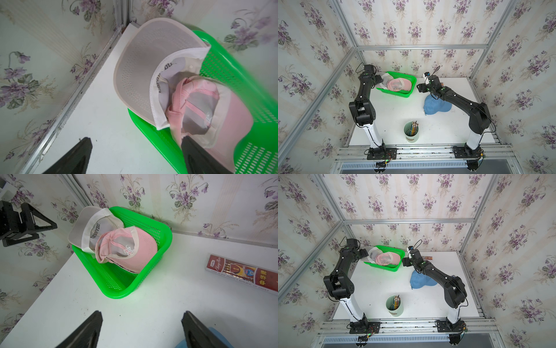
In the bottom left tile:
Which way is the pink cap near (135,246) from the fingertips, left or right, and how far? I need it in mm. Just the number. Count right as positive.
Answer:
-22
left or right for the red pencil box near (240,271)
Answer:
right
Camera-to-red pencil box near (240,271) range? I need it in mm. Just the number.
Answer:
265
